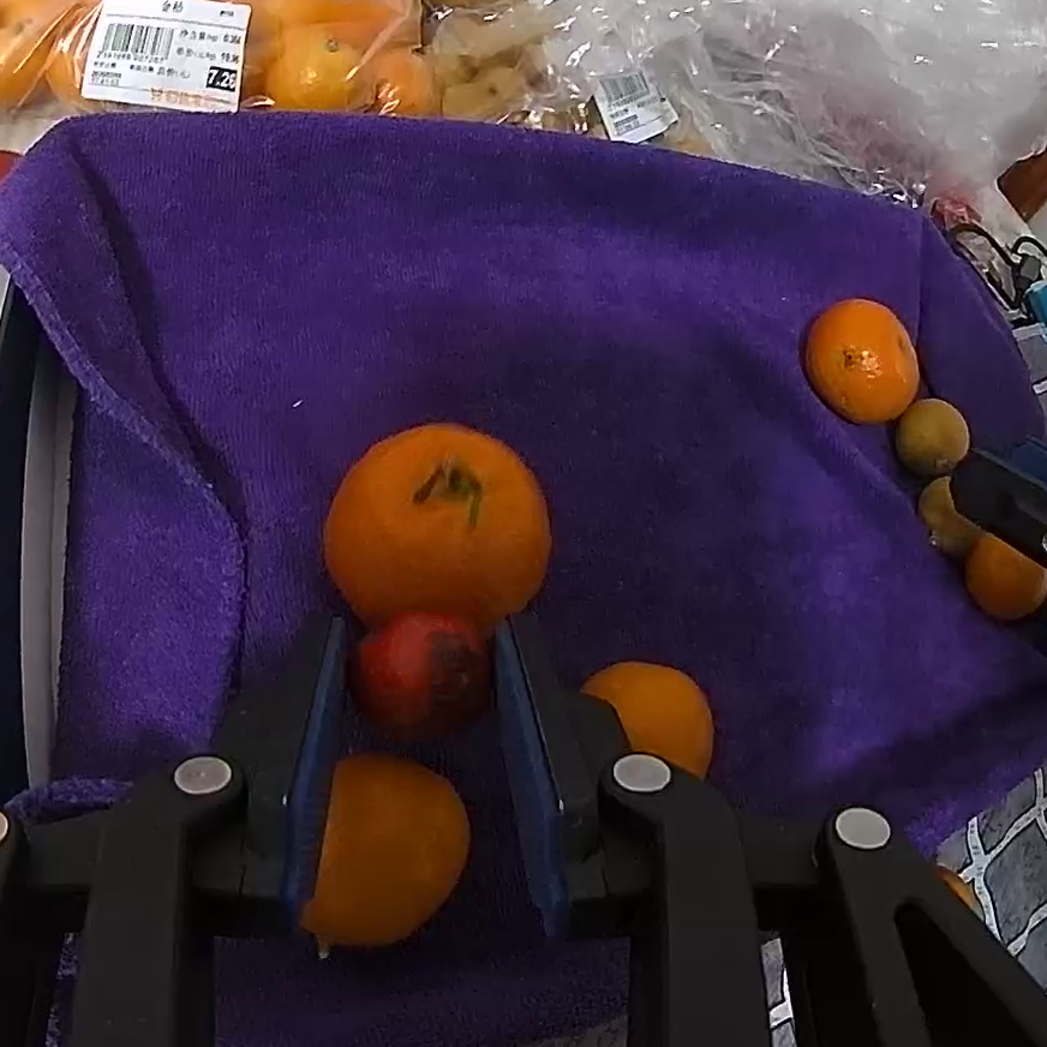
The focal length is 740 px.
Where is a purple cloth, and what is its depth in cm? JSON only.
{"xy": [261, 293], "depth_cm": 18.4}
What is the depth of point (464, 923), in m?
0.122
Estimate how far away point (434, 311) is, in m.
0.197
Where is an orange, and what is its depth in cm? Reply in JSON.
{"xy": [441, 521], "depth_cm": 12.7}
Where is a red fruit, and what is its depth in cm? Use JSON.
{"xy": [420, 672], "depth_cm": 10.9}
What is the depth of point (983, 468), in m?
0.155
